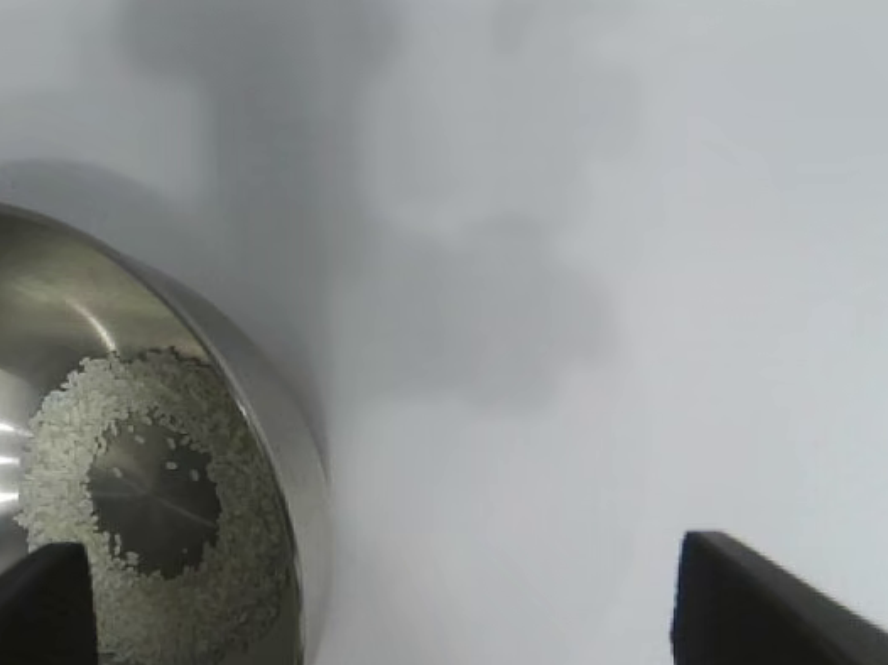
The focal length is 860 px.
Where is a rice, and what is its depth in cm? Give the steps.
Location: (184, 621)
Endpoints: (75, 370), (229, 653)
Span in the image = √((229 - 75)² + (653 - 370)²) = 322 px
Physical span ≈ 12.3 cm
Distance = focal length · physical span / span in the image = 860 · 12.3 / 322 = 32.9 cm
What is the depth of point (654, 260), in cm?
28.4
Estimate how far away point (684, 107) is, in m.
0.279
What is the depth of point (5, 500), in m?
0.338
